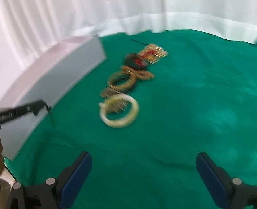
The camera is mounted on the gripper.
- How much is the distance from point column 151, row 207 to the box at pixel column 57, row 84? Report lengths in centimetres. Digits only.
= 37.0
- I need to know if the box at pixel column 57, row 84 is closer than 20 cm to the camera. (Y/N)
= N
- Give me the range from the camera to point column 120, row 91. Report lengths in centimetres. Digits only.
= 30.6
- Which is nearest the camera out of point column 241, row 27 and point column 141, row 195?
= point column 141, row 195
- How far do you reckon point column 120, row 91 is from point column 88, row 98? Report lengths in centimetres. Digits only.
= 8.7
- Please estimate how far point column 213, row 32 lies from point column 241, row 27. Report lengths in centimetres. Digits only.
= 13.0
